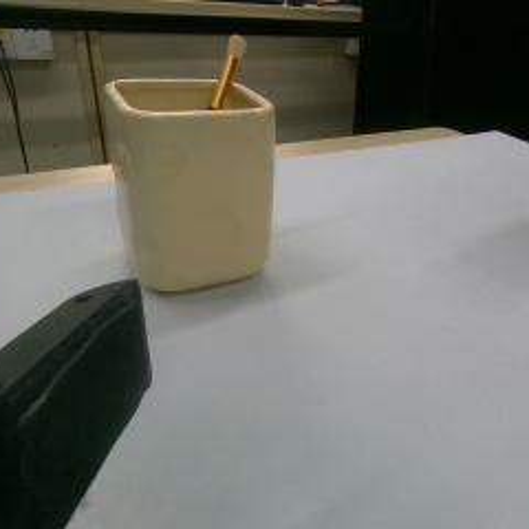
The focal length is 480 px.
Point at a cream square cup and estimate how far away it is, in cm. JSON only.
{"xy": [190, 153], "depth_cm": 24.5}
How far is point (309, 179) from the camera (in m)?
0.47
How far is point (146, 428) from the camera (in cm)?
20.7
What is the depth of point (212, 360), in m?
0.25
